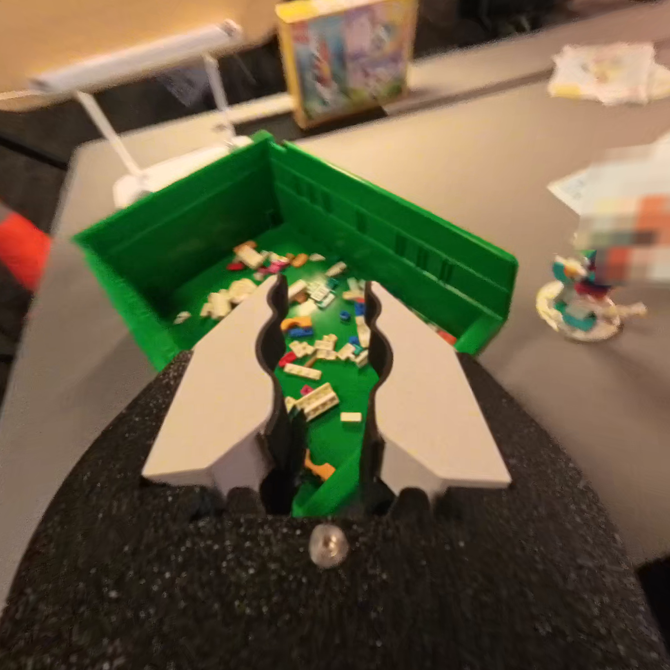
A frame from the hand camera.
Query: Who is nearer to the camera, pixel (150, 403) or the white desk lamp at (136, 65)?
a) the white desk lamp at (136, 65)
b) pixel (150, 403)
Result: b
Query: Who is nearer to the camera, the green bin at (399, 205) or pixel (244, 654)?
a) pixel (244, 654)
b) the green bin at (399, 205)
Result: a
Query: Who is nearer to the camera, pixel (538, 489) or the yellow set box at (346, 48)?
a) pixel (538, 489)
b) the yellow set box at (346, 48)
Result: a
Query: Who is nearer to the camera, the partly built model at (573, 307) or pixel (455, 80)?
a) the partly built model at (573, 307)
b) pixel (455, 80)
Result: a
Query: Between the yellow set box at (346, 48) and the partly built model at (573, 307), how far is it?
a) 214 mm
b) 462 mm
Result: b
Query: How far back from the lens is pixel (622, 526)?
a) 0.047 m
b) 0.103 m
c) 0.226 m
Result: c
